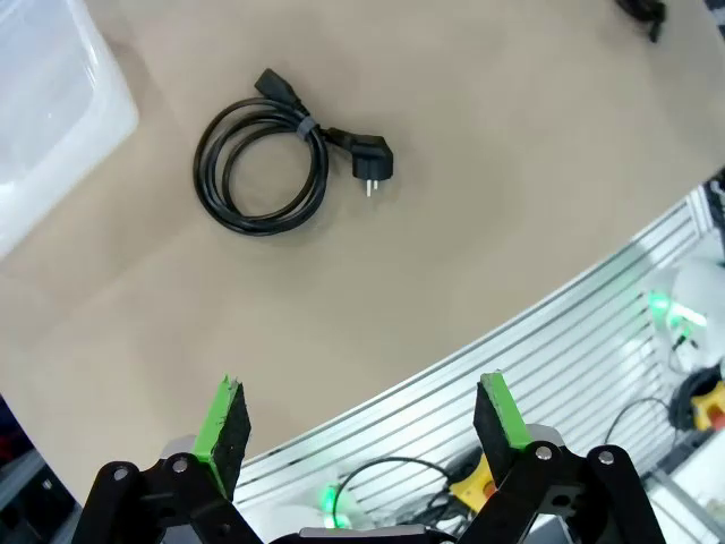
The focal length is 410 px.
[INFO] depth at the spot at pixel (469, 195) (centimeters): 39.2
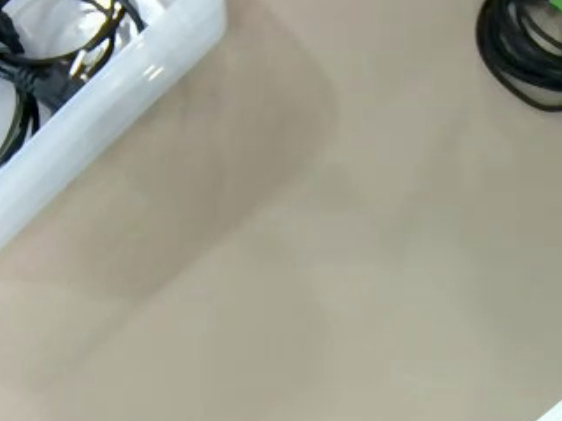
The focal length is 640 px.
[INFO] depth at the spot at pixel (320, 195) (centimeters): 44.5
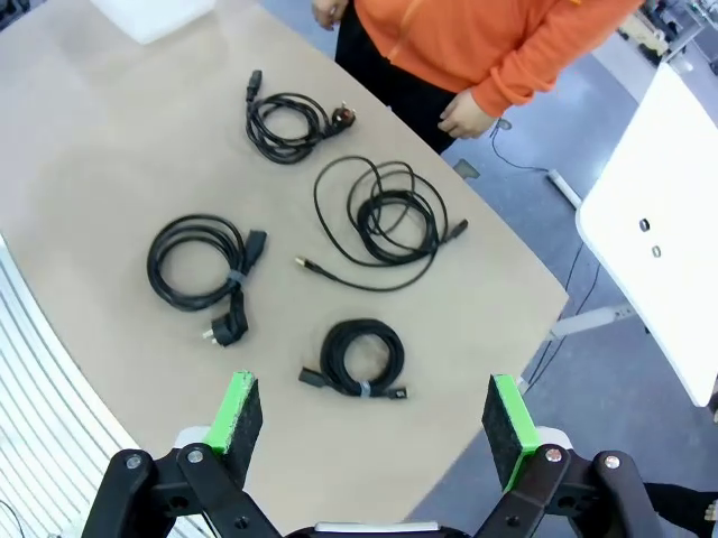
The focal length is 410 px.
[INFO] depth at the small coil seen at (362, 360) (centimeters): 51.1
